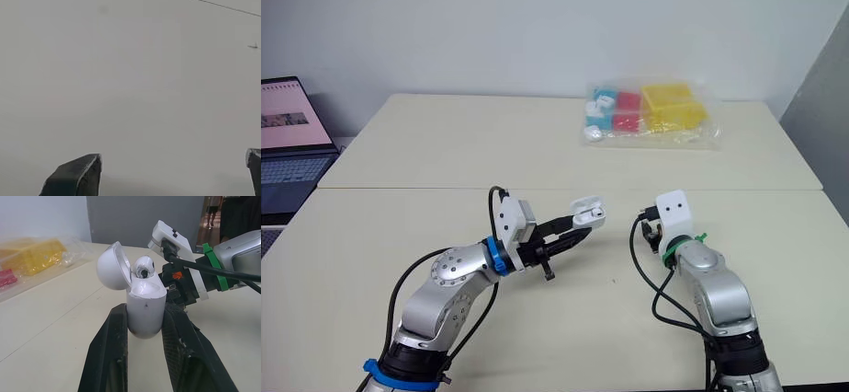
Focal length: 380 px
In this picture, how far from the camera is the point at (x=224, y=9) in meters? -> ~0.207 metres
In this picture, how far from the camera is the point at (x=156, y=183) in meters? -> ~0.126 metres
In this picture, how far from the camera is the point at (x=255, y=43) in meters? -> ~0.192 metres
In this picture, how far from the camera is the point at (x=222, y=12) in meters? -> ~0.205 metres
